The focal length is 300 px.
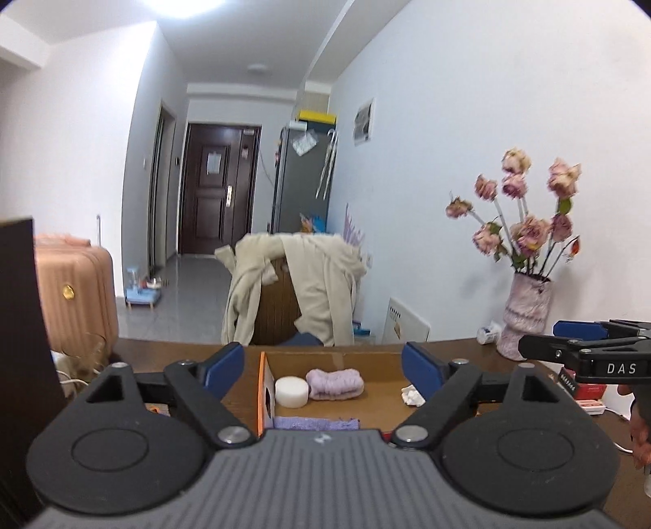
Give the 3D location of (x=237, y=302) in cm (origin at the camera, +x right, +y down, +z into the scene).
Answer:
(-33.3, 11.8, 112.1)

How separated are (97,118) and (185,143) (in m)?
2.26

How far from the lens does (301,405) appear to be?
497 mm

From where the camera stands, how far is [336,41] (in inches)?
85.25

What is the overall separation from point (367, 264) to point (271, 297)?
3.430 feet

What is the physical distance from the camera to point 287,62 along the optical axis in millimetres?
2996

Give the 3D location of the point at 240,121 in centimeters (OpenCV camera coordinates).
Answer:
(-129.9, -231.2, 416.0)

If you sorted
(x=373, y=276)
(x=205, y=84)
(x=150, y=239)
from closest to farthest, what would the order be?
1. (x=373, y=276)
2. (x=150, y=239)
3. (x=205, y=84)

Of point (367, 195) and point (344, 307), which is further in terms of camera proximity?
point (367, 195)

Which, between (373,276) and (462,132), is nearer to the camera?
(462,132)

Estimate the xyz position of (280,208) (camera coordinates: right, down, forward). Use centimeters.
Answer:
(-45.3, -63.9, 306.7)

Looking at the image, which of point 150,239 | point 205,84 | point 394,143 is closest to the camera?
point 394,143

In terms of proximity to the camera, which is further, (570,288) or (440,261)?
(440,261)

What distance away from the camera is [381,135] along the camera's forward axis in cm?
189.8

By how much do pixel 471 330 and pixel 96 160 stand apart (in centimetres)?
300.3

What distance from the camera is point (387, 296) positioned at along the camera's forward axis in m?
1.78

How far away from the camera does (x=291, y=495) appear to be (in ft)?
0.13

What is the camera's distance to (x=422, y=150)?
1.42 metres

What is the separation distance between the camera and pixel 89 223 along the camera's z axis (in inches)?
83.62

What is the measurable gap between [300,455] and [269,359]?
525 millimetres

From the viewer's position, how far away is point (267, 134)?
431.3 centimetres

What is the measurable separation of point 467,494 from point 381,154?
6.782 feet

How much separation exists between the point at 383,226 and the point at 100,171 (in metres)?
2.42
